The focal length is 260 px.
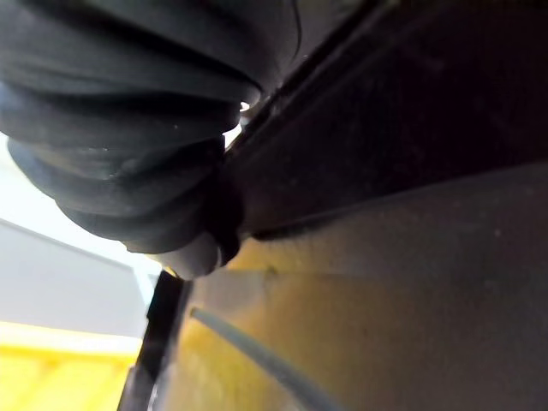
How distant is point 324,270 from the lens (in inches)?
2.17

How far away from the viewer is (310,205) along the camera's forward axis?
61 mm

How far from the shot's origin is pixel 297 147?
66 mm

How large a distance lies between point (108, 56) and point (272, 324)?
65mm

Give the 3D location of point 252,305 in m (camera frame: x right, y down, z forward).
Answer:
(-0.005, 0.027, 0.077)

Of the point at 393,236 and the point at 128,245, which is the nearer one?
the point at 393,236

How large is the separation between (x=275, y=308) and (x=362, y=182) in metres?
0.039

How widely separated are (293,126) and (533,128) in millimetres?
47

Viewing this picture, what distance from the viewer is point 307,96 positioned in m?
0.065

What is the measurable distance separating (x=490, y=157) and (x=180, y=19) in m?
0.050

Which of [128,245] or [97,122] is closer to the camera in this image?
[97,122]

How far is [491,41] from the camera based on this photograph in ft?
0.117

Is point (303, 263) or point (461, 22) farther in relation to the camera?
point (303, 263)

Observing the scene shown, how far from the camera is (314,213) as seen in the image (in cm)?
5.9

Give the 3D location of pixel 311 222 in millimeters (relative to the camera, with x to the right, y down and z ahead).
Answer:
(10, 1, 61)

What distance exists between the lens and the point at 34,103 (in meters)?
0.041

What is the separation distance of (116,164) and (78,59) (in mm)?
20

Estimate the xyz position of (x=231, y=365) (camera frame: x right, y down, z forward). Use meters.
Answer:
(-0.011, 0.046, 0.079)

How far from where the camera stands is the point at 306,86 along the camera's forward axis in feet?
0.211

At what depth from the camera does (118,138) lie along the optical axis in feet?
0.153
